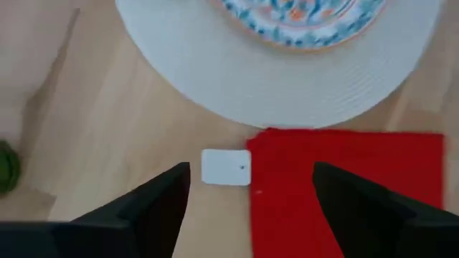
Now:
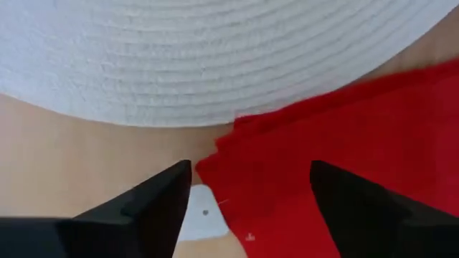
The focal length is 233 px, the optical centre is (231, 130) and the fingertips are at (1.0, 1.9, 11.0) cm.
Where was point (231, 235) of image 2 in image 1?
[247, 189]
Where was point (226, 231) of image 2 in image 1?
[248, 183]
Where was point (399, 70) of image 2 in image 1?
[355, 129]
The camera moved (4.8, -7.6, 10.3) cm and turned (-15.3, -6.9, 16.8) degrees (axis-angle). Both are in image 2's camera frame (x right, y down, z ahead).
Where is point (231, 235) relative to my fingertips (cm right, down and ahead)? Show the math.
Same point in image 1: (247, 189)
Lens distortion: small
With the camera's turn undone = (247, 189) rotated by (15.3, 6.9, -16.8) degrees = (282, 116)
Disparity in y = 116 - 235 = -119 px
Pixels from centre = 116 - 130 = -14 px
Depth = (focal length · move down - pixels from centre · move ahead) / disparity = (233 · (-7.6) - (-14) · 10.3) / (-119) = (-1770.8 - (-144.2)) / (-119) = -1626.6 / (-119) = 13.7 cm
Right of the camera = (x - centre x) · depth / focal length = (231 - 231) · 13.7 / 233 = 0.0 cm
Down from the camera = (y - centre y) · depth / focal length = (235 - 130) · 13.7 / 233 = 6.2 cm
Offset = (right, down, depth) - fingertips = (0.0, 6.2, 13.7) - (1.0, 1.9, 11.0) = (-1.0, 4.3, 2.7) cm
Between the fingers? no
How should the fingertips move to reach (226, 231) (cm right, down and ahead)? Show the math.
Same point in image 1: (248, 183)
Lens distortion: small
With the camera's turn undone = (248, 183) rotated by (15.3, 6.9, -16.8) degrees = (281, 110)
Disparity in y = 110 - 231 = -121 px
Pixels from centre = 110 - 130 = -20 px
Depth = (focal length · move down - pixels from centre · move ahead) / disparity = (233 · (-7.6) - (-20) · 10.3) / (-121) = (-1770.8 - (-206)) / (-121) = -1564.8 / (-121) = 12.9 cm
Right of the camera = (x - centre x) · depth / focal length = (226 - 231) · 12.9 / 233 = -0.3 cm
Down from the camera = (y - centre y) · depth / focal length = (231 - 130) · 12.9 / 233 = 5.6 cm
Offset = (right, down, depth) - fingertips = (-0.3, 5.6, 12.9) - (1.0, 1.9, 11.0) = (-1.3, 3.7, 1.9) cm
Between the fingers? no
